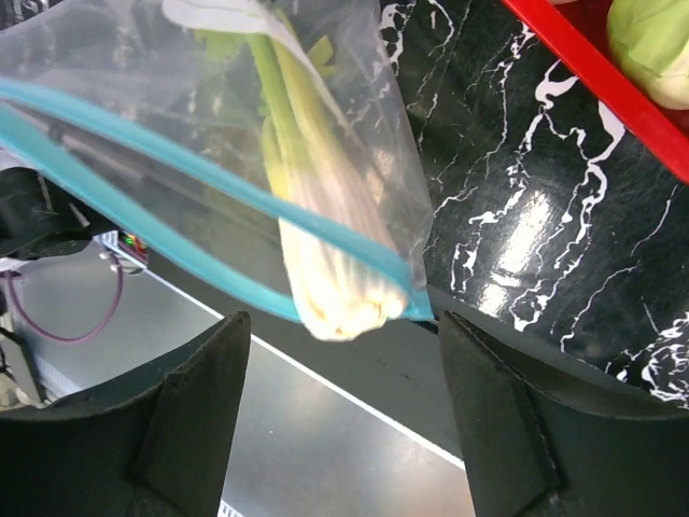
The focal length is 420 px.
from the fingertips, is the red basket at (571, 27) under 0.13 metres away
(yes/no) no
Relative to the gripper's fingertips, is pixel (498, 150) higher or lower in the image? higher
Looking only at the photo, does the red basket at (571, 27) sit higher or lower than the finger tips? higher
